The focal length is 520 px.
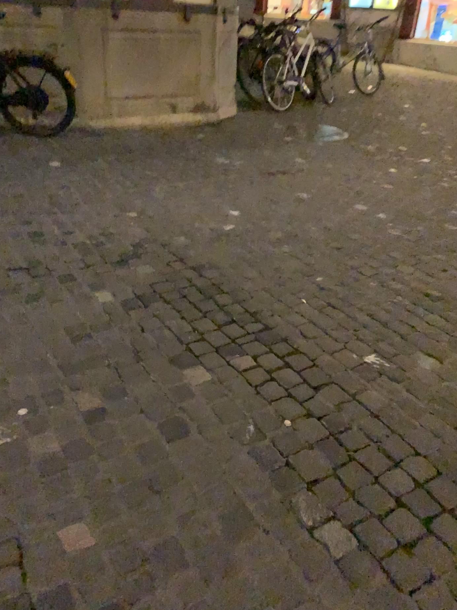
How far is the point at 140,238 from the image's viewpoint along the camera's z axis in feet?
9.70

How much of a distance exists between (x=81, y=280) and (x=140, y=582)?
1541 mm

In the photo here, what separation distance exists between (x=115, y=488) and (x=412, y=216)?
2.87 metres

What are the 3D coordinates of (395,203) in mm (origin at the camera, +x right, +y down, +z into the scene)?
(1212, -734, 3800)

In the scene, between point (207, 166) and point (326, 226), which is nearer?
point (326, 226)

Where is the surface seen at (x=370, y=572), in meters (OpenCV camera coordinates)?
(0.35, 0.66, 1.32)

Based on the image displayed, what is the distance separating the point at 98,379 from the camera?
6.09 ft

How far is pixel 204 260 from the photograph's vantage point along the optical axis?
2767mm

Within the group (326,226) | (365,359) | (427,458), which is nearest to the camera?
(427,458)

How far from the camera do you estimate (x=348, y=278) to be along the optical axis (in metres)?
2.69

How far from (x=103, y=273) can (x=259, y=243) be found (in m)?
0.93

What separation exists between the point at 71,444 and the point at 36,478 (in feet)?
0.48

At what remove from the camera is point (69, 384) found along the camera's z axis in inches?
71.6

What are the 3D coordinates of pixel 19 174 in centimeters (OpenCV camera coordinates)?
(-150, -94, 374)

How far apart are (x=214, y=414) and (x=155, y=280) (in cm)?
97

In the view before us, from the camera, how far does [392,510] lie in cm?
148

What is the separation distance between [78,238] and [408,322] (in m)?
1.78

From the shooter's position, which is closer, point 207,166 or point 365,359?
point 365,359

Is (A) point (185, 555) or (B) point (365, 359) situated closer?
(A) point (185, 555)

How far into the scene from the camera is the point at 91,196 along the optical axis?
11.4 ft

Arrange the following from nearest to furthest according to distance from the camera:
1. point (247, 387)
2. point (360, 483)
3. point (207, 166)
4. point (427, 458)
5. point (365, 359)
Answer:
point (360, 483) → point (427, 458) → point (247, 387) → point (365, 359) → point (207, 166)

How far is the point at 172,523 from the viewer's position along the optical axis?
4.54 ft

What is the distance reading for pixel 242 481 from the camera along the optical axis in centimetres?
152
